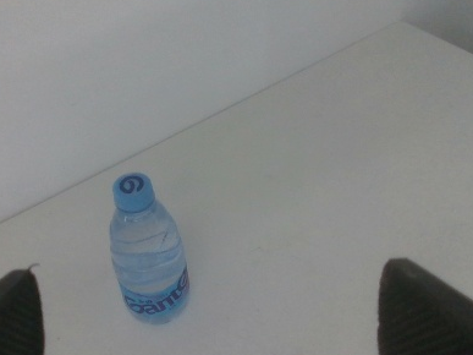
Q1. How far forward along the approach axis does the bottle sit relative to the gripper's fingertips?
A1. Roughly 11.7 inches

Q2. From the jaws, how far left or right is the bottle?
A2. Left 1.6 inches

